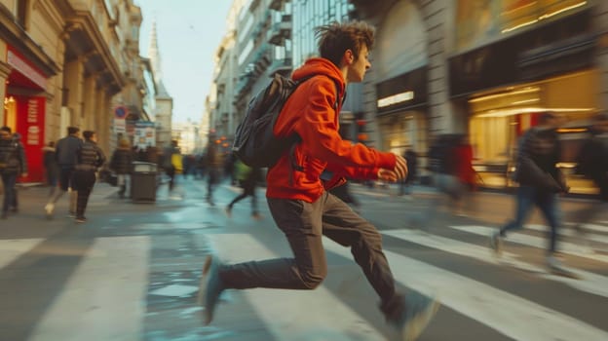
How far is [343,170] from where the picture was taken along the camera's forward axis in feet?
9.21

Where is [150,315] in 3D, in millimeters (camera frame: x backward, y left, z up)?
(-3621, 1035, -975)

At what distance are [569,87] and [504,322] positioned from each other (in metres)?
12.7

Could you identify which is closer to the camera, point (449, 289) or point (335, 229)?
point (335, 229)

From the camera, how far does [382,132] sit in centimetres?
2552

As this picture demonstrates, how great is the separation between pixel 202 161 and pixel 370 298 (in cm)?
2980

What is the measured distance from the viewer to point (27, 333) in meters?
3.23

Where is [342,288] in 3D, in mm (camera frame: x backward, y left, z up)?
(-4398, -315, -969)

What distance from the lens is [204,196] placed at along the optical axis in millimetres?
16859

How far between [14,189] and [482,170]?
1415cm

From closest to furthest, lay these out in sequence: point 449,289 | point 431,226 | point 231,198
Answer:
point 449,289 → point 431,226 → point 231,198

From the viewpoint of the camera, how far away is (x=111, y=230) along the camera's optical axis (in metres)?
8.12

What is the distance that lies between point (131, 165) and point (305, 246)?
1260 centimetres

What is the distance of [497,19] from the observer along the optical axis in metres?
17.1

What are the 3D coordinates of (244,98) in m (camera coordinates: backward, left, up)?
(-71.31, 7.96, 9.51)

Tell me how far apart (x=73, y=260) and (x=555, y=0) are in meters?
14.1

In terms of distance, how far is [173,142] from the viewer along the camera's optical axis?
1609 cm

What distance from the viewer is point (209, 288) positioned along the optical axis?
3027 millimetres

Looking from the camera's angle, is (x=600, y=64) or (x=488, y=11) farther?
(x=488, y=11)

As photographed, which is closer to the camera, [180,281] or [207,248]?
[180,281]

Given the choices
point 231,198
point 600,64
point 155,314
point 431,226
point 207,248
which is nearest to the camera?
point 155,314

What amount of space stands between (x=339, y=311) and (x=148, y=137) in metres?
21.5

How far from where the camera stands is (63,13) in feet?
71.0
